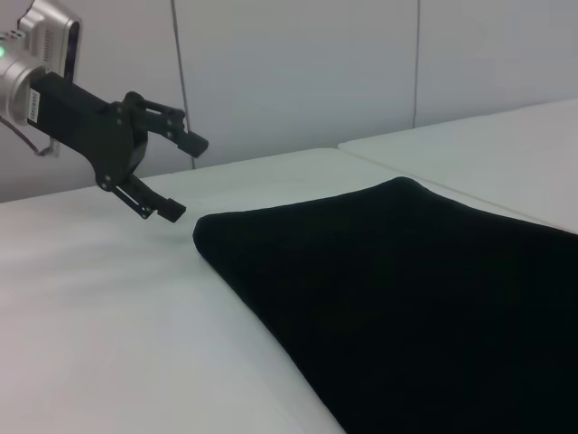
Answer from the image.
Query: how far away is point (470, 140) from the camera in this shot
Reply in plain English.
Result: That's 83.7cm.
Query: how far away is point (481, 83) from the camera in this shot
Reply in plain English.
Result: That's 98.4cm.
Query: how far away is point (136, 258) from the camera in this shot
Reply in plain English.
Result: That's 49.5cm.
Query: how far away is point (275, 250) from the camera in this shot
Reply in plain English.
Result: That's 47.8cm.
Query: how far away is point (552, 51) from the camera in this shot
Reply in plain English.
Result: That's 101.6cm.
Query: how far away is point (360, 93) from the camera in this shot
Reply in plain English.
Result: That's 90.1cm.
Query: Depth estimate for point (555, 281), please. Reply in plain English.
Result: 41.0cm.
